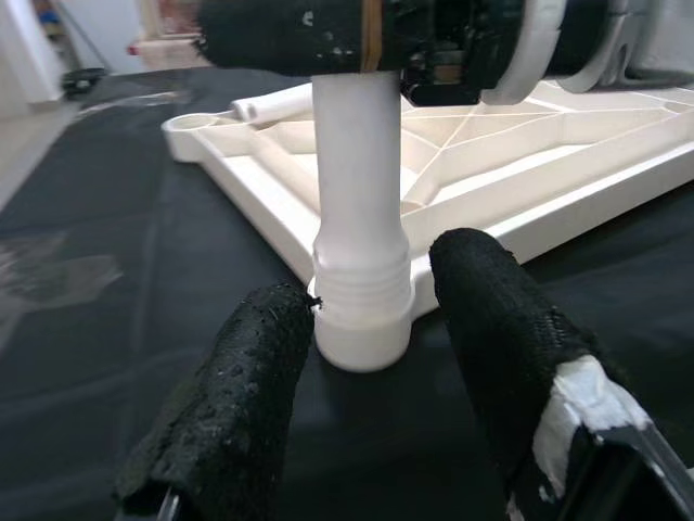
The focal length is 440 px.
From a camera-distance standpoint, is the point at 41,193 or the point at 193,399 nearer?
the point at 193,399

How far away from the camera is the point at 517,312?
69 millimetres

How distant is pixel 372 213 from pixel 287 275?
14.8 centimetres

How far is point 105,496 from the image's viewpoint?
0.189 m

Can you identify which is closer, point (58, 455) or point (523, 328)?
point (523, 328)

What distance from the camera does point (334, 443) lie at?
7.97 inches

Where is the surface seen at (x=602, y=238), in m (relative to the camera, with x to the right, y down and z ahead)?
(0.188, -0.019, 0.310)

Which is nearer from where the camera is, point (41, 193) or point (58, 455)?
point (58, 455)

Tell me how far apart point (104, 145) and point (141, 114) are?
114mm

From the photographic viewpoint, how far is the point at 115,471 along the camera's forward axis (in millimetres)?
197

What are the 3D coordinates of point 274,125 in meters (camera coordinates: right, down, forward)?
(-0.063, -0.138, 0.438)

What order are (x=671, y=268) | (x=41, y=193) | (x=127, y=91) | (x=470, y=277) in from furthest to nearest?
(x=127, y=91) > (x=41, y=193) > (x=671, y=268) > (x=470, y=277)

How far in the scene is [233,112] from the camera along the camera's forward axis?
0.449 meters

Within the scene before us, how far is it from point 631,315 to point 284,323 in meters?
0.252

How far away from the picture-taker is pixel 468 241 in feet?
0.305

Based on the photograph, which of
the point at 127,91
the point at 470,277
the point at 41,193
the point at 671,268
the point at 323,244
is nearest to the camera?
the point at 470,277

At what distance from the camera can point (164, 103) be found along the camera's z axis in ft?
2.144

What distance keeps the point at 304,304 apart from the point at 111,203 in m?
0.373

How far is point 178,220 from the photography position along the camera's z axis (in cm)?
37.2

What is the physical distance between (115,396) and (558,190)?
301mm

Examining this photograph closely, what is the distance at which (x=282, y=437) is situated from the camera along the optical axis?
75 millimetres

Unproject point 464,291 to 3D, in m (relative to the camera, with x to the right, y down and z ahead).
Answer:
(0.024, 0.005, 0.085)

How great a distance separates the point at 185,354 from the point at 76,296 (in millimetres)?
105
